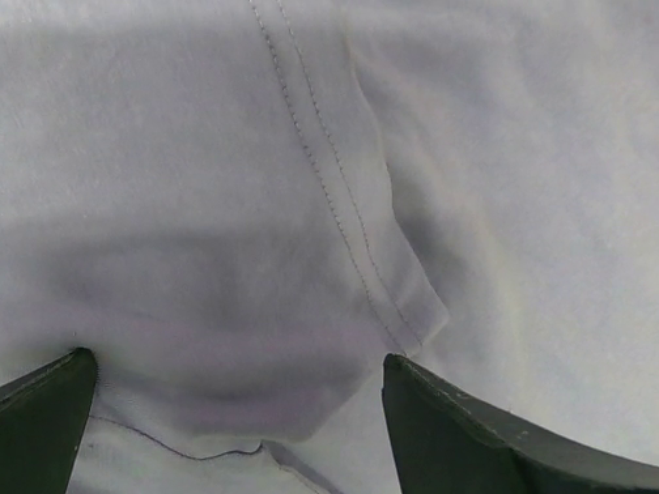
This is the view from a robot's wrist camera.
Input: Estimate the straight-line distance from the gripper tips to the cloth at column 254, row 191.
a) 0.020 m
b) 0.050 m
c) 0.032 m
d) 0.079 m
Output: b
